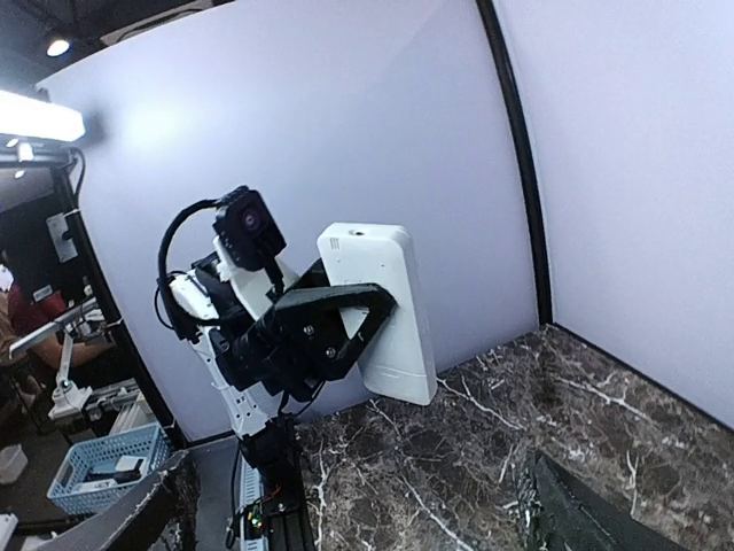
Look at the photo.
depth at the spot at <648, 342>: 647 mm
camera-to-spot at <162, 15> distance: 2212 mm
range the spot at <99, 370> to the spot at <655, 464>: 1596 mm
dist the spot at <100, 260> to the spot at <648, 342>: 1153 mm
more remote of the spot at <99, 370> and the spot at <655, 464>: the spot at <99, 370>
which nearer the spot at <645, 496> vs the spot at <100, 260>: the spot at <645, 496>
the spot at <101, 503> z-depth: 640 mm
